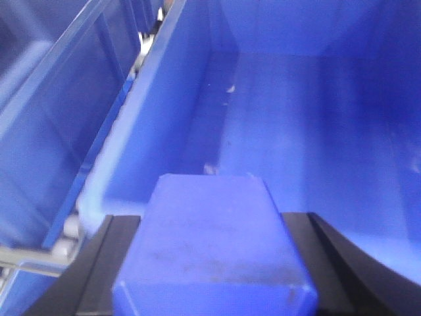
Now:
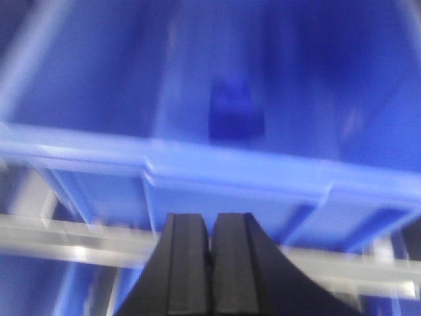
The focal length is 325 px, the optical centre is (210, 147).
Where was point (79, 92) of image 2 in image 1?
[154, 159]
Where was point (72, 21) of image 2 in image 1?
[150, 103]
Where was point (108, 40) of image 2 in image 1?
[177, 107]
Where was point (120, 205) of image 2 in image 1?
hidden
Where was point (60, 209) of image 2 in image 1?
hidden
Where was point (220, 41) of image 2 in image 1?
[278, 95]
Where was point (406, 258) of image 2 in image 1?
out of view
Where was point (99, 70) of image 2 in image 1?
[169, 135]
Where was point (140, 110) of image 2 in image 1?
[203, 165]
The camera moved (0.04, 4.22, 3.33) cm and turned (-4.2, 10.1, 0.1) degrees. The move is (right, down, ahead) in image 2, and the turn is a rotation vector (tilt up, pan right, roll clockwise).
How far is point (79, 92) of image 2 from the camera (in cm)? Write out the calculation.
In image 1: (154, 159)
Lens distortion: small
With the camera's turn undone = (154, 159) rotated by (4.2, -10.1, -0.1) degrees = (92, 135)
Parallax in y = 135 - 92 = 43 px
Pixels from centre = 135 - 147 = -12 px
Depth = (focal length × move down - pixels from centre × move ahead) / parallax = (325 × 4.22 - (-12) × 3.33) / 43 = (1371.5 - (-39.96)) / 43 = 1411.46 / 43 = 32.8 cm
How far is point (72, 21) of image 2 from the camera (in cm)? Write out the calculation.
In image 1: (150, 103)
Lens distortion: small
With the camera's turn undone = (150, 103) rotated by (4.2, -10.1, -0.1) degrees = (87, 76)
Parallax in y = 76 - 21 = 55 px
Pixels from centre = 76 - 147 = -71 px
Depth = (focal length × move down - pixels from centre × move ahead) / parallax = (325 × 4.22 - (-71) × 3.33) / 55 = (1371.5 - (-236.43)) / 55 = 1607.93 / 55 = 29.2 cm
